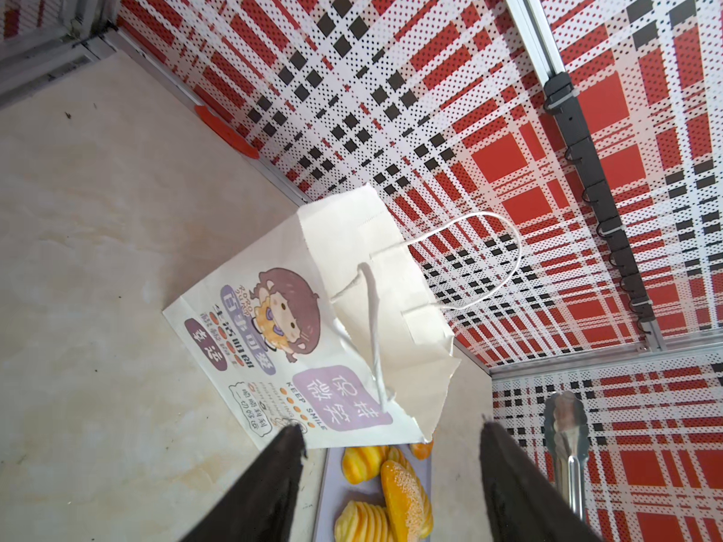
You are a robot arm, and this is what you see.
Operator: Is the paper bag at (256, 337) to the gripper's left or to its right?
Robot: Left.
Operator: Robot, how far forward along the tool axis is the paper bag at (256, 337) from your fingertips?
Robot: Approximately 16.8 cm.
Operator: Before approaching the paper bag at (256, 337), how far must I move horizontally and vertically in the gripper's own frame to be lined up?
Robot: 12.3 cm to the left, 9.5 cm down.
